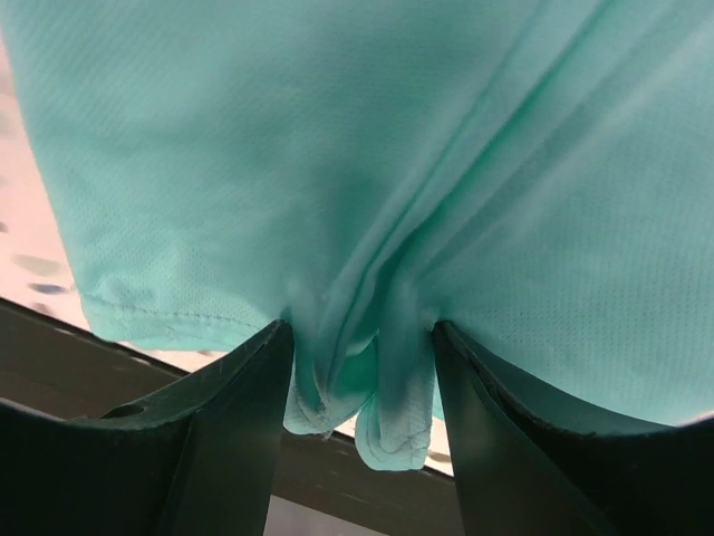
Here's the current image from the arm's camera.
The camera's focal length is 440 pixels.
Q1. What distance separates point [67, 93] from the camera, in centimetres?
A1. approx. 10.8 cm

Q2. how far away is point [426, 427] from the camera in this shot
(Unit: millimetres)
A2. approx. 151 mm

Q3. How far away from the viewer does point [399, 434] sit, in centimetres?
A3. approx. 15.0 cm

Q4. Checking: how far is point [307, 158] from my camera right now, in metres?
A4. approx. 0.111 m

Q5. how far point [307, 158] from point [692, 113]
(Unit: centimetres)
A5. approx. 8.6 cm

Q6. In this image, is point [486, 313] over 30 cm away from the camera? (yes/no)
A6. no

